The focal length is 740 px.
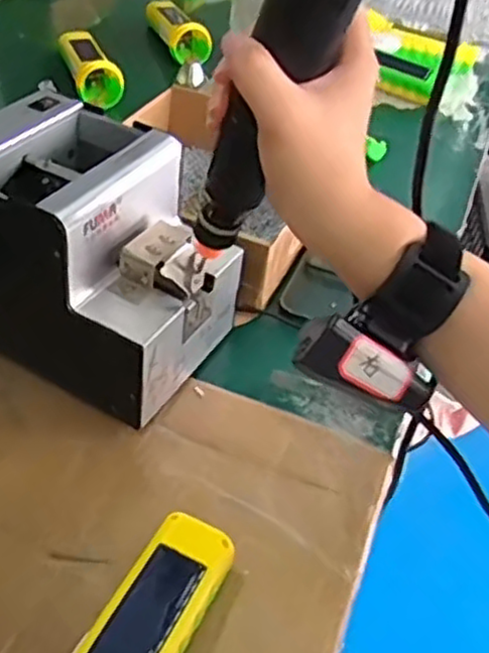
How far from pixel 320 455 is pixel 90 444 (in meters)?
0.15

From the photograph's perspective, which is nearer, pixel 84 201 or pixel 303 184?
pixel 303 184

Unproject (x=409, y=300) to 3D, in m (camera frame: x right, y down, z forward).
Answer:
(0.082, -0.013, 0.374)

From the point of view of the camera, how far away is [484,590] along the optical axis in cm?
56.1

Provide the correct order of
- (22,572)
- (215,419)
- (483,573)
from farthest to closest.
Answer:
(483,573)
(215,419)
(22,572)

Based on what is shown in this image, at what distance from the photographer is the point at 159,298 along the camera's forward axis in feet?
1.51

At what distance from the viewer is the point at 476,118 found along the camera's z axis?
0.87 meters

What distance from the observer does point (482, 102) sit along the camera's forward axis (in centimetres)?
89.5

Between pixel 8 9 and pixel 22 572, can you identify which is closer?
pixel 22 572

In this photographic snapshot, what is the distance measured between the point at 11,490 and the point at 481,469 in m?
0.33

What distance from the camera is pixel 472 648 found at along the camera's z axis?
55.9cm

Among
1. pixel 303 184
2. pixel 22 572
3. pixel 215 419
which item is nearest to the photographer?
pixel 303 184

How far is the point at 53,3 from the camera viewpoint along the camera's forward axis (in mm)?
1127

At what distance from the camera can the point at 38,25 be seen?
1.19 meters

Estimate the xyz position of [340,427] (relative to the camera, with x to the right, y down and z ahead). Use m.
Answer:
(0.064, 0.069, 0.509)

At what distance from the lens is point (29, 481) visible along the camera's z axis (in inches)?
17.22

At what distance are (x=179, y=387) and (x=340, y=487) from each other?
0.13 m

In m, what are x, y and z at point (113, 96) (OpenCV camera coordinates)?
(-0.148, -0.260, 0.818)

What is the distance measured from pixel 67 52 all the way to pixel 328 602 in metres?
0.72

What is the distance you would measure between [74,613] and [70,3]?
1023mm

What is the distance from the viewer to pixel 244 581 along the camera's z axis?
0.41 m

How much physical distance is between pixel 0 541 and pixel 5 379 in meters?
0.12

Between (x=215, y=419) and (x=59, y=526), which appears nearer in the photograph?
(x=59, y=526)
